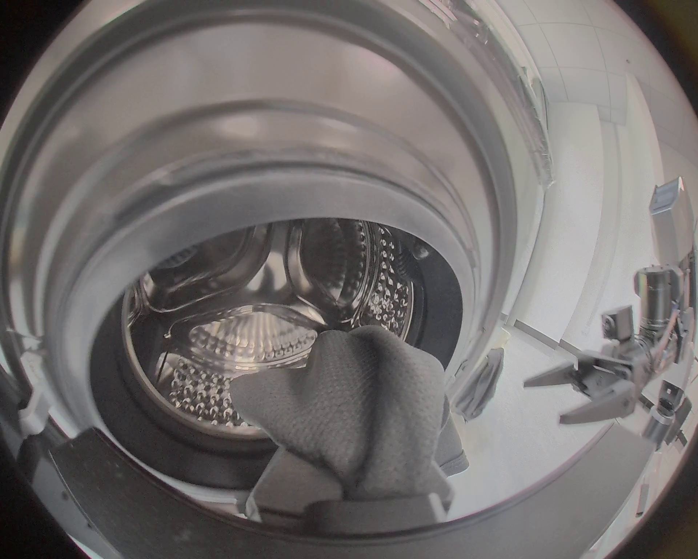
Operator: please estimate depth for the point at (301,319)
Reply in plain English.
Robot: Estimated at 424 mm.
Operator: what is distance of the point at (443,340) to the camera
Reply in plain English.
Robot: Somewhere near 178 mm.
Operator: From the camera, how far is the point at (417,327)? Reply in plain English.
Robot: 216 mm from the camera.
Operator: How far from the camera would you say the point at (267,341) is? Reply in plain English.
Robot: About 393 mm from the camera.
Operator: Which of the two, the point at (417,217) or the point at (300,326), is further from the camera? Reply in plain English.
Robot: The point at (300,326), I'd say.
Operator: Camera distance of the point at (358,307)? Reply in plain English.
Robot: Its depth is about 493 mm.
Operator: Could you work out the distance between the point at (417,217) and the point at (443,340)? Reply in plain English.
Robot: I'd say 151 mm.
